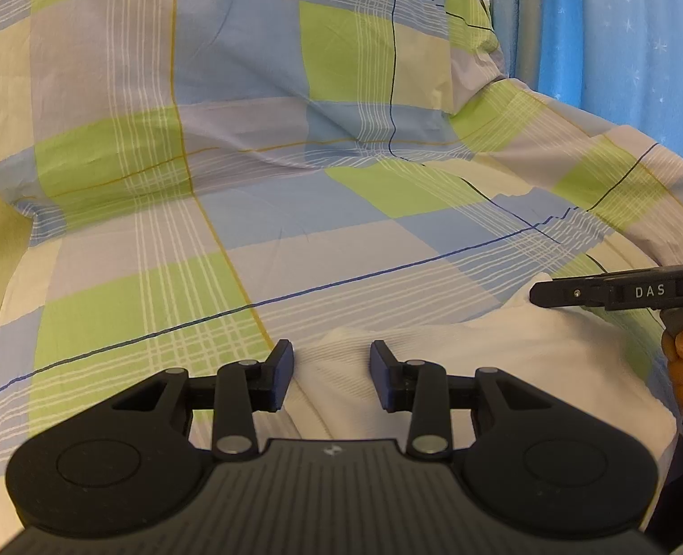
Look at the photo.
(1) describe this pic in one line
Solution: Two dark grippers are at a white cloth lying on a checked, multicoloured sheet.
(2) For this image, is the camera closer to the white cloth at x=518, y=343 or not, when compared with the checked sheet at x=294, y=233? Write 1 for yes and 0 for no.
Solution: 1
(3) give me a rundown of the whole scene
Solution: A white cloth lies on a surface covered by a checked sheet in green, blue, cream and greyish tones, with the gripper's black jaws in the foreground. On the right, another dark gripper marked DAS reaches in over the white cloth. A bright blue curtain-like fabric hangs in the top right corner.
(4) Distance of the spot at pixel x=582, y=341 from the lens?
Solution: 0.178 m
(5) Which of the spot at pixel x=167, y=226 or the spot at pixel x=355, y=126 is the shorter distance from the camera?
Solution: the spot at pixel x=167, y=226
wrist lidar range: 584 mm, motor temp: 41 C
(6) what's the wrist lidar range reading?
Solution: The wrist lidar range reads 584 mm.
(7) Answer this for the image: the spot at pixel x=278, y=144 closer to the camera than the spot at pixel x=240, y=299? Write 1 for yes and 0 for no.
Solution: 0
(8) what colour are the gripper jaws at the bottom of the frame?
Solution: Black
